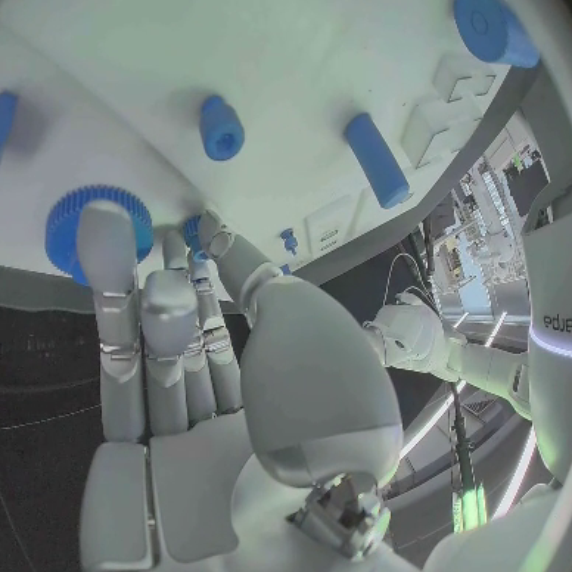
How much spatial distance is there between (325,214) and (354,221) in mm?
86

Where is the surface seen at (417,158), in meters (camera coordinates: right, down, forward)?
(0.106, -0.079, 0.129)

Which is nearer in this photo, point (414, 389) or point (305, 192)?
point (305, 192)

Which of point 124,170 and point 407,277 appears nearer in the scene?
point 124,170

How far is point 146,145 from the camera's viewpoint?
60 mm

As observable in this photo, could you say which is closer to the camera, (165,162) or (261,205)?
(165,162)

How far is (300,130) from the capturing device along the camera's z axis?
80 millimetres

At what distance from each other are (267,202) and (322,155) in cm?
4.6

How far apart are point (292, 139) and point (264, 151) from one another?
0.014 metres

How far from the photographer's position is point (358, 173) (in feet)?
0.512

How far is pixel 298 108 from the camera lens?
0.069m

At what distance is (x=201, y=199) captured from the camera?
4.18 inches

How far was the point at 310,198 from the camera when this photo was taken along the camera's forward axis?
159 mm

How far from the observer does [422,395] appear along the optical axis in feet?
4.272

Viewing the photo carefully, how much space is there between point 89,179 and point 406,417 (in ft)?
5.798

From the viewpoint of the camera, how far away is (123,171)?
6.2 centimetres

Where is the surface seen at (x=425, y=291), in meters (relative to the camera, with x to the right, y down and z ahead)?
(0.572, 0.012, 0.716)
